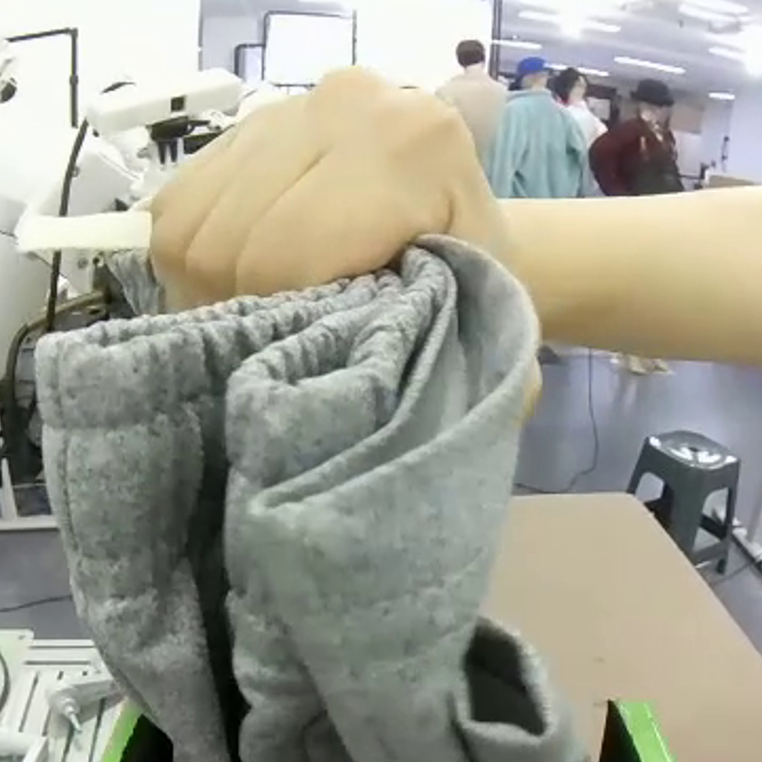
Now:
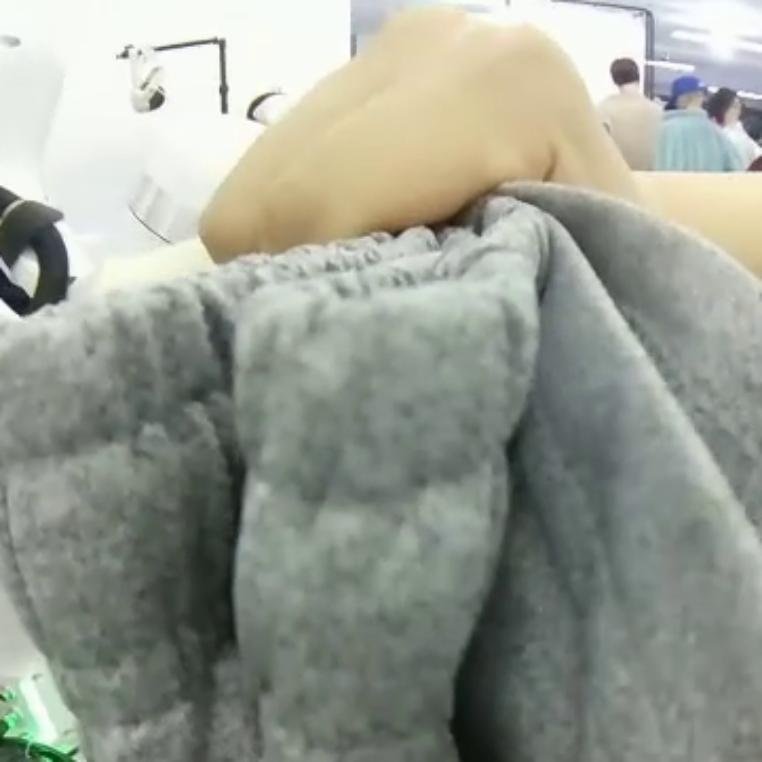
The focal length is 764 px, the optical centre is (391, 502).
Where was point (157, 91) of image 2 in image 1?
[8, 83]
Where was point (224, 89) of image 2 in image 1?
[74, 80]
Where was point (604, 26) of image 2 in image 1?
[452, 7]
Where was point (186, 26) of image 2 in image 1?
[34, 17]
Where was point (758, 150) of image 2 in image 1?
[602, 128]
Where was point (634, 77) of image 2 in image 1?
[479, 57]
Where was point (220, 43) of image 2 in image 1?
[72, 33]
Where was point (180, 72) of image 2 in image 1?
[32, 63]
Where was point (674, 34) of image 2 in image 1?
[522, 14]
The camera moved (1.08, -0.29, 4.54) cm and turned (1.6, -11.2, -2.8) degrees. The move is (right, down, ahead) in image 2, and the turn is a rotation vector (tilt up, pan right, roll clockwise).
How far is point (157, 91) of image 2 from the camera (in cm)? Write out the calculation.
In image 1: (8, 83)
Lens distortion: too large to triangulate
Depth by eye ≈ 214.5 cm
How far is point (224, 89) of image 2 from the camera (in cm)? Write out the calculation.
In image 1: (74, 80)
Lens distortion: too large to triangulate
Depth by eye ≈ 220.0 cm
